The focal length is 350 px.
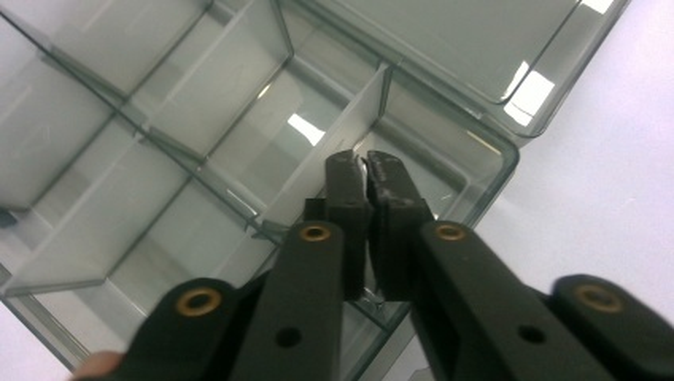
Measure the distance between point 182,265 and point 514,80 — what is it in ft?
0.518

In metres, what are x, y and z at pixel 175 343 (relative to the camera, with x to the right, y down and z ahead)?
(-0.024, 0.023, 0.051)

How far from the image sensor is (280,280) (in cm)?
6.1

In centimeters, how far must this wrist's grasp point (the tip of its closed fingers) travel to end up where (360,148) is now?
3.9

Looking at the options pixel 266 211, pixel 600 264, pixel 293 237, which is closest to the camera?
pixel 293 237

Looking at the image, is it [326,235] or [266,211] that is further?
[266,211]

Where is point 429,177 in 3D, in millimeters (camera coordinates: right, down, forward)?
(38, -5, 140)

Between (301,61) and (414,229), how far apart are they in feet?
0.340

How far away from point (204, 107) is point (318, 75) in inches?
2.04

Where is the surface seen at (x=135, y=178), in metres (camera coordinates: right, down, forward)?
(-0.069, -0.004, 0.118)

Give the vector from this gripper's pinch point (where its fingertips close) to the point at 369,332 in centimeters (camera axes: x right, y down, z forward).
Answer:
(0.4, 4.8, 2.0)

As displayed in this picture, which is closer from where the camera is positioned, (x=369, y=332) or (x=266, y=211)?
(x=266, y=211)

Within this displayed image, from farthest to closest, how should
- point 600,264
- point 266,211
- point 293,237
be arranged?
1. point 600,264
2. point 266,211
3. point 293,237

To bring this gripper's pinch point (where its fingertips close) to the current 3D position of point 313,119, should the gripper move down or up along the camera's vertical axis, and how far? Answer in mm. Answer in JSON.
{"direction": "up", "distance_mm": 37}

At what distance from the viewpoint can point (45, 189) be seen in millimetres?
150

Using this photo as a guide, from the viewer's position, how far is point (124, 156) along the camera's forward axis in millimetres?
107

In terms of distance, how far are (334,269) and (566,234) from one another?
0.374 ft

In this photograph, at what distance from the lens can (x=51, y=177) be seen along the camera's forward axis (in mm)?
149

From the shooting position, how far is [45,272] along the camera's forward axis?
110mm

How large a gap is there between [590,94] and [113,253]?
0.671 feet

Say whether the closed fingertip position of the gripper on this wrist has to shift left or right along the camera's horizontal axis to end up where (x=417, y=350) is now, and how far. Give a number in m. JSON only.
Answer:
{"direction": "right", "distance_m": 0.022}

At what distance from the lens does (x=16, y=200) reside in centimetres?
14.2

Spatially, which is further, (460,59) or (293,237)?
(460,59)

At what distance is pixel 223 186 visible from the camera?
14.5cm

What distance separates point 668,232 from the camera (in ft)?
0.430

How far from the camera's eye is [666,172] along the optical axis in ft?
0.443
